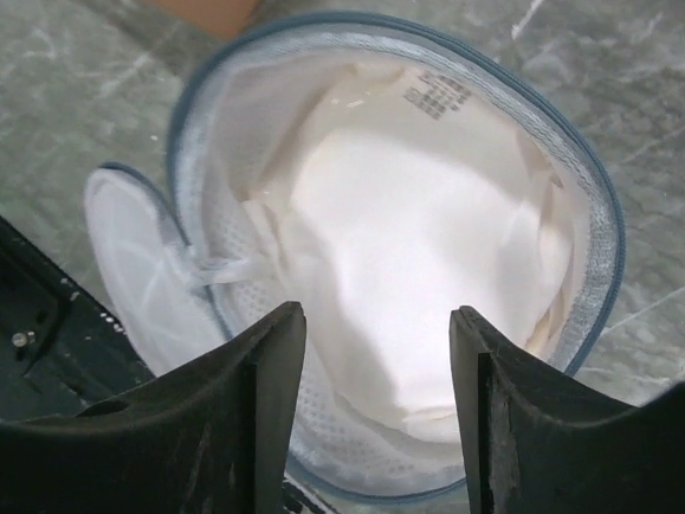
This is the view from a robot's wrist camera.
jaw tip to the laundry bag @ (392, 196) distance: 0.071 m.
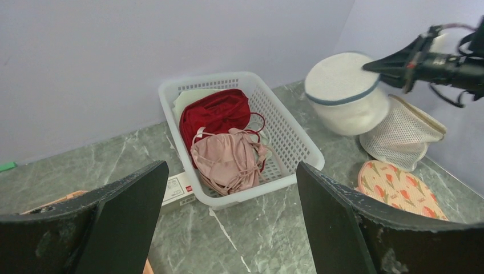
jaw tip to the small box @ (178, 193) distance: 0.350 m.
